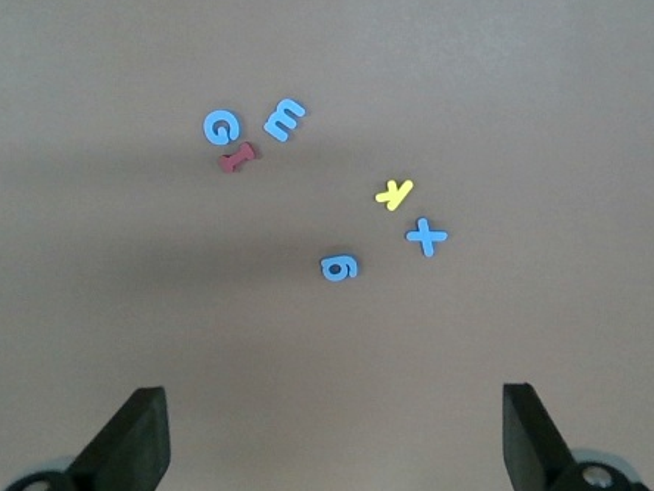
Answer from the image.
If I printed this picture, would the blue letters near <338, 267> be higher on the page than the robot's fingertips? yes
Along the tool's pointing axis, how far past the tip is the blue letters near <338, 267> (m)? 0.378
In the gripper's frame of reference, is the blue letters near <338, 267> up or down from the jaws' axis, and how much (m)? down 0.062
